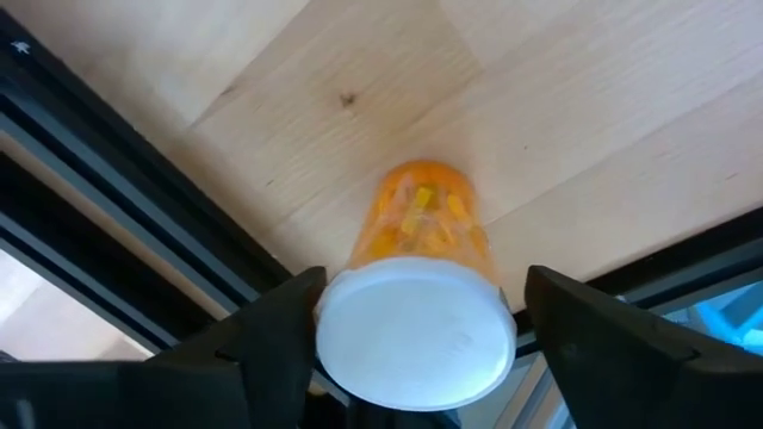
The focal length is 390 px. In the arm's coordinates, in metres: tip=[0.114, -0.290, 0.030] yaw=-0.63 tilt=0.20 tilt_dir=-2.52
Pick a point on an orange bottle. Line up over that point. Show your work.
Orange bottle: at (417, 232)
Going straight down, the gripper lands at: (420, 285)
Error right in the picture ≈ -0.002 m
Error up in the picture ≈ 0.023 m
Picture right, in the arm's axes = (cos(yaw), sin(yaw)) = (cos(-0.63), sin(-0.63)) = (0.808, -0.589)
Picture up, in the arm's axes = (-sin(yaw), cos(yaw)) = (0.589, 0.808)
Move = error right * picture right + error up * picture up = -0.002 * (0.808, -0.589) + 0.023 * (0.589, 0.808) = (0.012, 0.020) m
New position = tip + move = (0.114, -0.290) + (0.012, 0.020) = (0.126, -0.270) m
Length of the move = sqrt(0.012^2 + 0.020^2) = 0.023 m
Lined up to begin with (within 0.02 m)? 0.023 >= 0.02, so no
